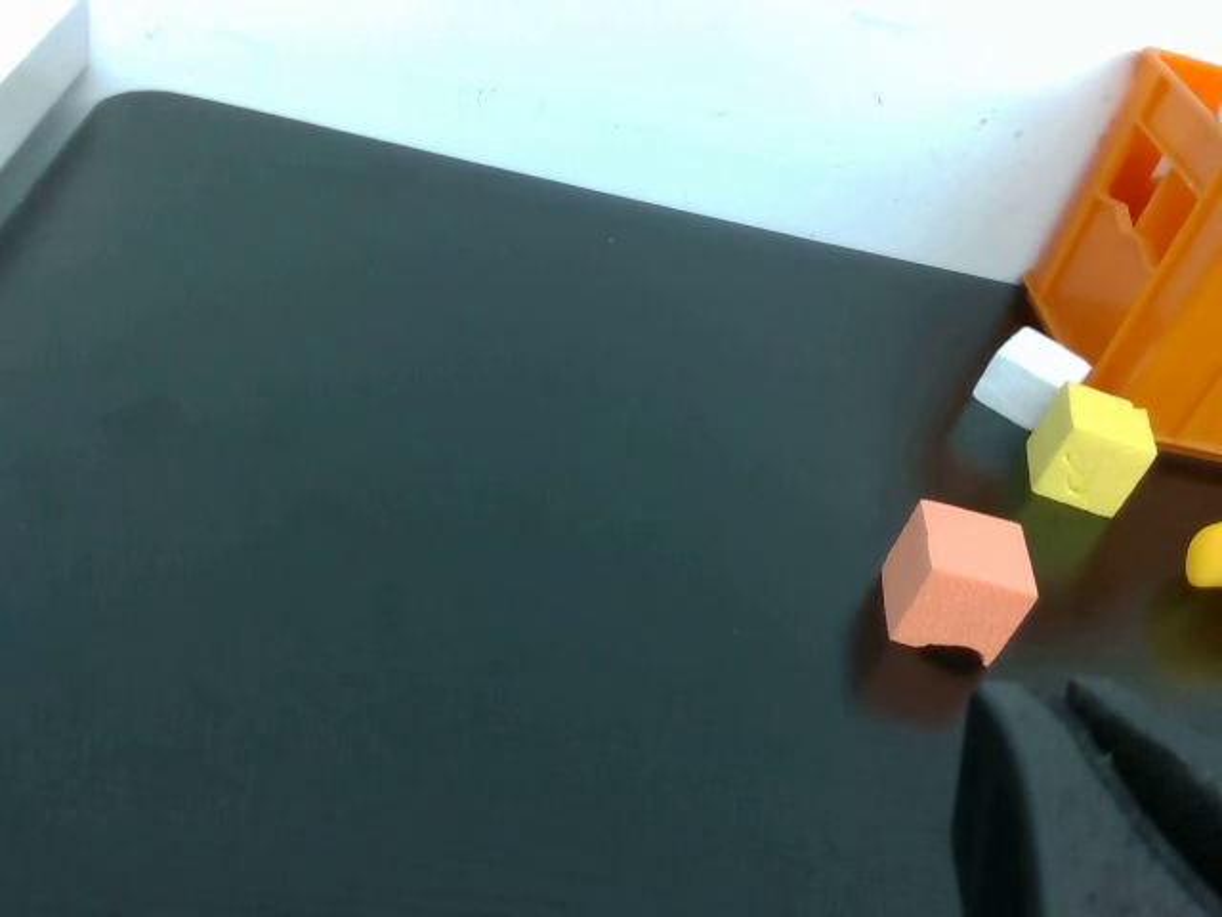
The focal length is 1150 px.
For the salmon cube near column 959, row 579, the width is 5.2 cm.
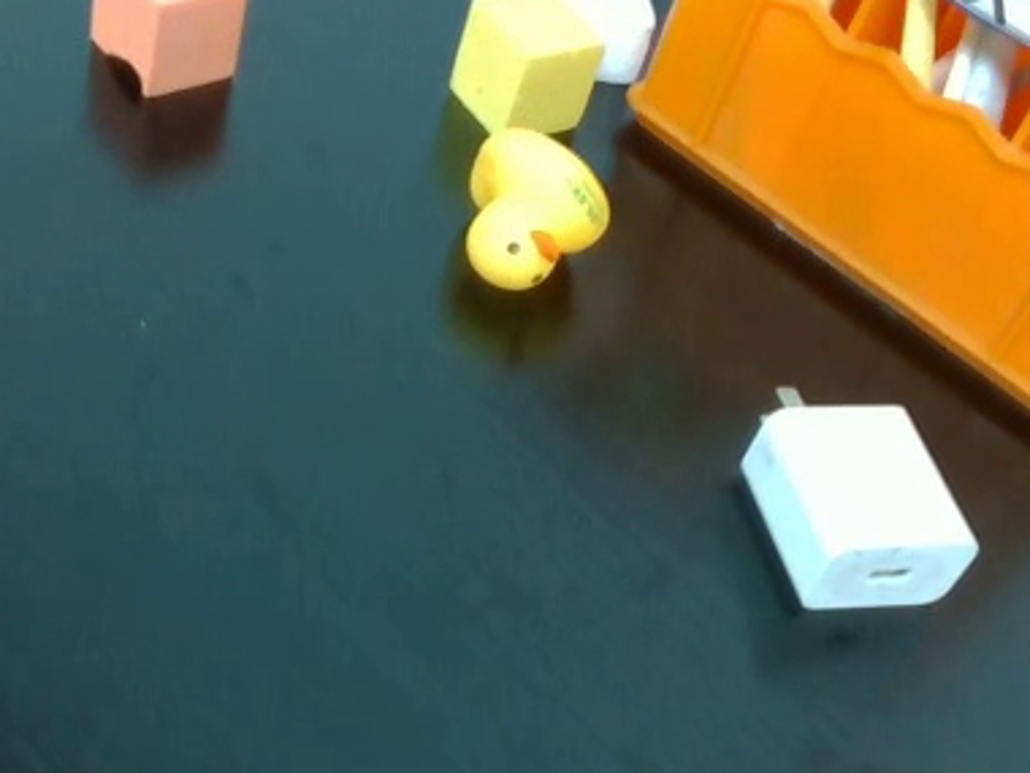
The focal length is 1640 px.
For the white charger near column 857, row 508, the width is 5.3 cm.
